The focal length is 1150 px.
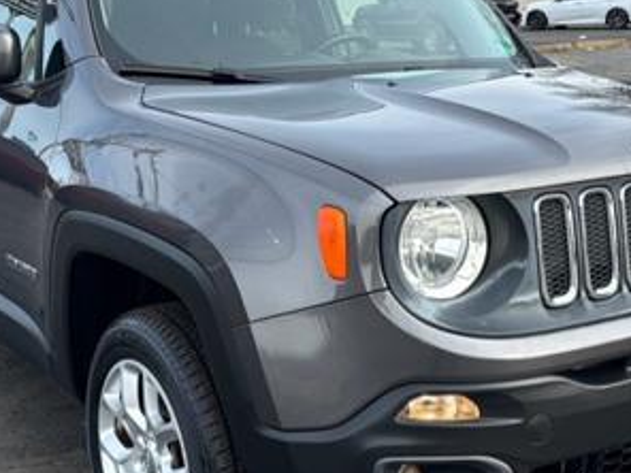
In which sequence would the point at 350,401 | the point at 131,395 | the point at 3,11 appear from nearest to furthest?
1. the point at 350,401
2. the point at 131,395
3. the point at 3,11

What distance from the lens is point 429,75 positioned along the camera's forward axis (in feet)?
11.2

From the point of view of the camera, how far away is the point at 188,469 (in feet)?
8.81

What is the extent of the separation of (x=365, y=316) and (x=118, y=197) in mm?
856

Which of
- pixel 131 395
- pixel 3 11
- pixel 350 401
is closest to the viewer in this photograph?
pixel 350 401

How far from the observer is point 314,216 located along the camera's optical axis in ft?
7.79

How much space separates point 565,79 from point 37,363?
1.82m

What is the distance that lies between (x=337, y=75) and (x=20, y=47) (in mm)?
935

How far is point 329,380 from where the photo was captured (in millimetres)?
2362

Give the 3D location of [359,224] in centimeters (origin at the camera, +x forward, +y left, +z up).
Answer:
(232, -9, 2)

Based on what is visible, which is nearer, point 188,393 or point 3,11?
point 188,393

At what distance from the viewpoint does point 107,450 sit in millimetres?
3096

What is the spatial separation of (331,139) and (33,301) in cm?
132

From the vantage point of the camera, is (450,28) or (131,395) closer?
(131,395)

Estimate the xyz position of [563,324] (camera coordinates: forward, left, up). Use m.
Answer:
(2.39, -0.52, -0.19)

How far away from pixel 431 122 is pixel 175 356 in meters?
0.81

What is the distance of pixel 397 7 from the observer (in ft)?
12.9

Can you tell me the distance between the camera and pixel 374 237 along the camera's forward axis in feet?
7.61

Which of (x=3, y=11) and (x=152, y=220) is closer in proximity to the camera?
(x=152, y=220)

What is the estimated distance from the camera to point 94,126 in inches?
121

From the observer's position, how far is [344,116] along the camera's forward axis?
2762mm

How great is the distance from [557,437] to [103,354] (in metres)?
1.24

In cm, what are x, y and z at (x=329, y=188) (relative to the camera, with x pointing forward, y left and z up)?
(238, -3, 10)
